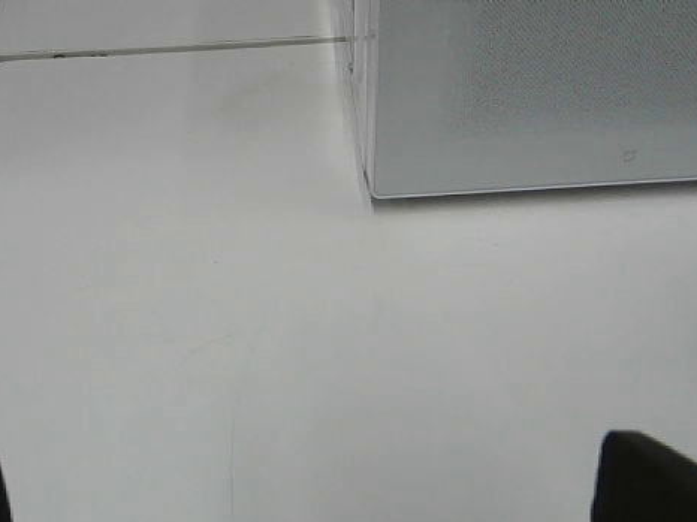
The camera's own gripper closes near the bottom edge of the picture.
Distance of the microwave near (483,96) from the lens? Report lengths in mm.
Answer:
464
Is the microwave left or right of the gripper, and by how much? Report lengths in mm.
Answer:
right 118
